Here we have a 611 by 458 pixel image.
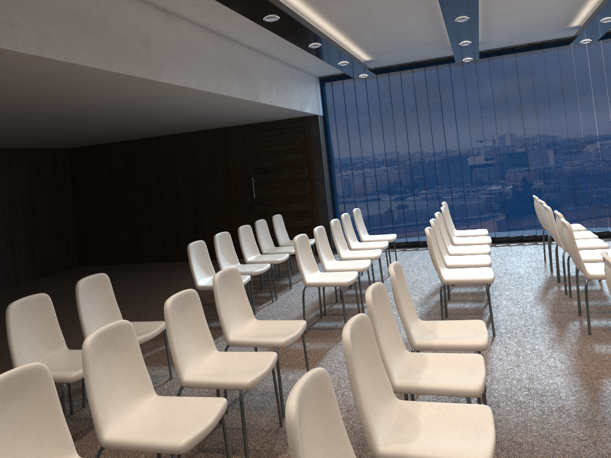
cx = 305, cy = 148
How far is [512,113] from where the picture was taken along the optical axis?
27.5 feet

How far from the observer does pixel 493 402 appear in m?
3.24

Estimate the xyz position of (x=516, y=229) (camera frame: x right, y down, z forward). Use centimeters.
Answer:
(338, 131, 839)

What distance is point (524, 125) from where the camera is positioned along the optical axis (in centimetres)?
833

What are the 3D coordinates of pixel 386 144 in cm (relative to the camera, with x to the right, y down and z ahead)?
(141, -7, 903)

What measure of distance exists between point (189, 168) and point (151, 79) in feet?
18.4

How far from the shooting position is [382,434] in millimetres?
2103

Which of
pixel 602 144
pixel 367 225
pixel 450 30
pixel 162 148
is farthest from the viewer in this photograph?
pixel 162 148

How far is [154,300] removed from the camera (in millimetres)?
7009

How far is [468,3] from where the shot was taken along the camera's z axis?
4.84 meters

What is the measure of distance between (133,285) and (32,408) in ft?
21.0

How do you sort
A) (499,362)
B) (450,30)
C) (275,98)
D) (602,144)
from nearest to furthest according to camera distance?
(499,362), (450,30), (275,98), (602,144)

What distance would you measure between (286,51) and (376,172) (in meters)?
3.03

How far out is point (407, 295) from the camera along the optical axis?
11.4 feet

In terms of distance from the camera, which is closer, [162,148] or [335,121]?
[335,121]

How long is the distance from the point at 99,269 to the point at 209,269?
17.9 feet

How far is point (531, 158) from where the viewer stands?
8.30 meters

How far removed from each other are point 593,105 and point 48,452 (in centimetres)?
844

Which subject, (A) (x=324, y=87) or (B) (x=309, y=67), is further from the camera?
(A) (x=324, y=87)

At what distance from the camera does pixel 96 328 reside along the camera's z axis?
400cm

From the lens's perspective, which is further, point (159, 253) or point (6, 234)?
point (159, 253)

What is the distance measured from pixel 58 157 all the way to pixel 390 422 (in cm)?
999

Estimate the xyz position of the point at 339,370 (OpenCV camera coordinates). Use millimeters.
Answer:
(257, 1696, 3987)
